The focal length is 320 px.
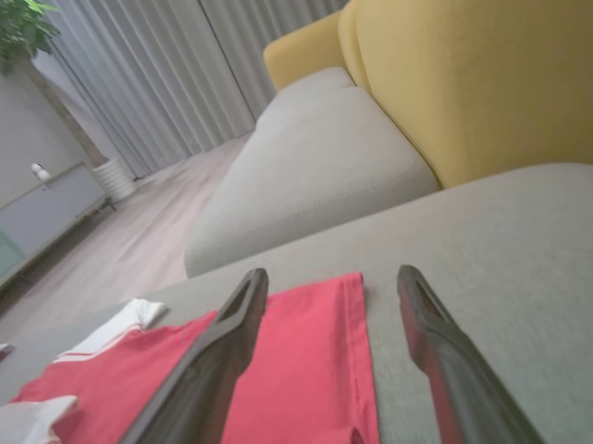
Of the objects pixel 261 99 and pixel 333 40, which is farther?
pixel 261 99

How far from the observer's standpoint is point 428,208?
1.296ft

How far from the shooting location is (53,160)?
3.15 m

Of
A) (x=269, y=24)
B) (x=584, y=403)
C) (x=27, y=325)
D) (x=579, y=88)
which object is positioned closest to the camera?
(x=584, y=403)

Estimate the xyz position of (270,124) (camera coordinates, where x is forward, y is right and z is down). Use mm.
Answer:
(1391, -104, -401)

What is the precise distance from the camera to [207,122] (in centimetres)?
383.1

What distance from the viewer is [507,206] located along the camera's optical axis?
0.33 m

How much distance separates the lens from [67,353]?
0.43 meters

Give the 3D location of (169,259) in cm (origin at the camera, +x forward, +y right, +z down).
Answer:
(162.3, -61.3, 18.6)

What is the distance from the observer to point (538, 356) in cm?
18.5

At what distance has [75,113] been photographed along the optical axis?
3.56 m

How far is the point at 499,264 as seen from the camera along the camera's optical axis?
263 millimetres

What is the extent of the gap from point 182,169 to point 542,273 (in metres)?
3.64

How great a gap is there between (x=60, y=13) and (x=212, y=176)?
7.863ft

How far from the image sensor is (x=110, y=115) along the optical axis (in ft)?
12.66

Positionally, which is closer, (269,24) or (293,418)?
(293,418)

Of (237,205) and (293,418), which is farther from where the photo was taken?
(237,205)

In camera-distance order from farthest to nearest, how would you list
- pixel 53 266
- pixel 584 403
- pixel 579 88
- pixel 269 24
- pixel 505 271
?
pixel 269 24 > pixel 53 266 > pixel 579 88 > pixel 505 271 > pixel 584 403

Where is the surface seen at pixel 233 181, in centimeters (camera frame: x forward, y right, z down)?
(89.2, -16.6, -10.7)

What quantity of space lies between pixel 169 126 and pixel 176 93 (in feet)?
1.25

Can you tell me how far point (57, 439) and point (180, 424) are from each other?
1.057 feet

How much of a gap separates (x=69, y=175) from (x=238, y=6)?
2182 millimetres

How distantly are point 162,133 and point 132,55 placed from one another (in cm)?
79.4
